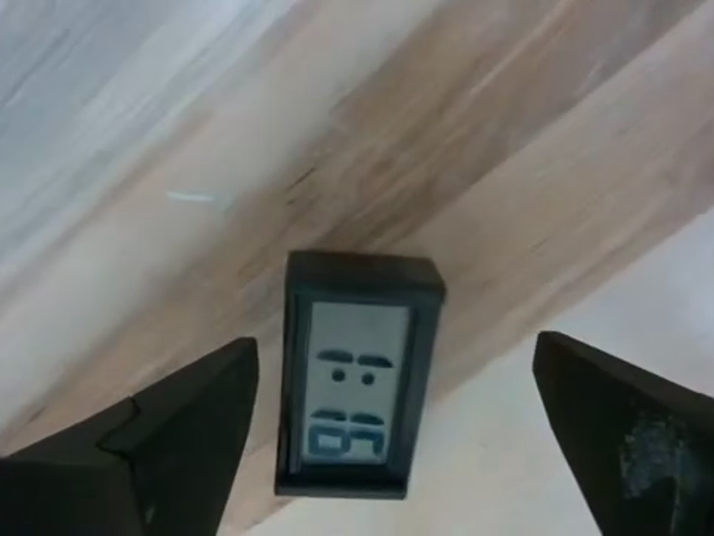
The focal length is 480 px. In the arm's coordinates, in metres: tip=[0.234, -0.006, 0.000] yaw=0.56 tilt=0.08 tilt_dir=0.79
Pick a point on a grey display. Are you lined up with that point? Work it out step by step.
Grey display: pixel (359, 371)
Where the gripper would land: (403, 357)
Offset right in the picture ~ -0.011 m
Offset up in the picture ~ 0.002 m
Picture right, in the arm's axes = (cos(yaw), sin(yaw)) = (cos(0.56), sin(0.56)) = (0.847, 0.531)
Picture up, in the arm's axes = (-sin(yaw), cos(yaw)) = (-0.531, 0.847)
Move = offset right * picture right + offset up * picture up = -0.011 * (0.847, 0.531) + 0.002 * (-0.531, 0.847) = (-0.010, -0.004) m
New position = tip + move = (0.234, -0.006) + (-0.010, -0.004) = (0.224, -0.010) m
Distance to move = sqrt((-0.010)**2 + (-0.004)**2) = 0.011 m
Lined up (within 0.02 m)? 0.011 < 0.02, so yes
